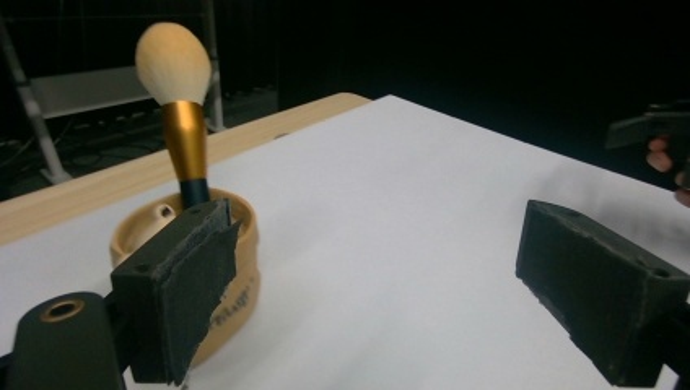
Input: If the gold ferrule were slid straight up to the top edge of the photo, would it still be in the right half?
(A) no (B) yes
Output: A
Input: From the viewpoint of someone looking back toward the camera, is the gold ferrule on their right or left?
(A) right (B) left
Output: A
